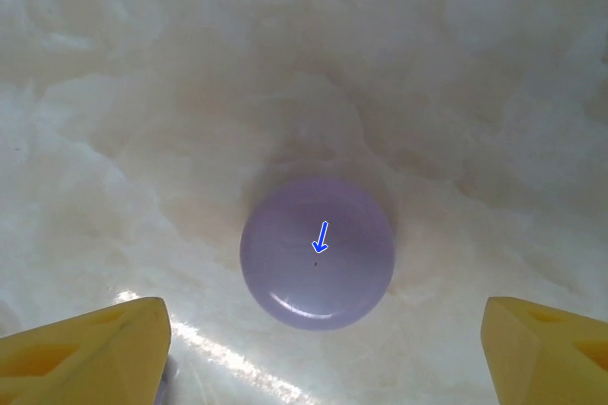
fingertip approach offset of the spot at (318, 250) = 3 centimetres.
